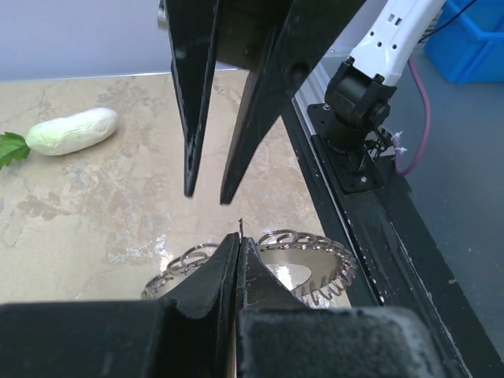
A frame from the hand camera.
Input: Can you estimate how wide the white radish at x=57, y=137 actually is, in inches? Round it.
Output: 2 in.
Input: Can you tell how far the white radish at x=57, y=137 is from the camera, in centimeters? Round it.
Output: 44 cm.
